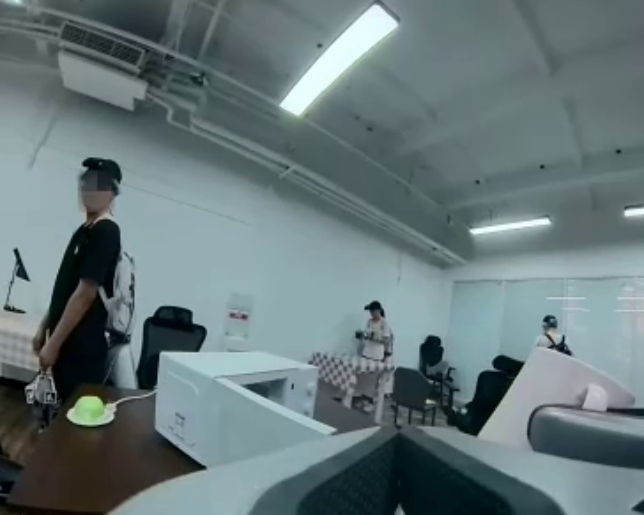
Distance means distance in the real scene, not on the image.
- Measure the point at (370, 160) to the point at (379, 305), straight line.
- 6.2 feet
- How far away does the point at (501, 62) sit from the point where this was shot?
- 6.4 feet
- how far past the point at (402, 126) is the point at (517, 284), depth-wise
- 1.8 feet
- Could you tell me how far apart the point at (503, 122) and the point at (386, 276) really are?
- 9.2 feet
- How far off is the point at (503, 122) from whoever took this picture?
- 8.5 feet
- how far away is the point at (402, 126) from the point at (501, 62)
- 4.7 feet
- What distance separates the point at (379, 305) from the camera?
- 11.7 feet
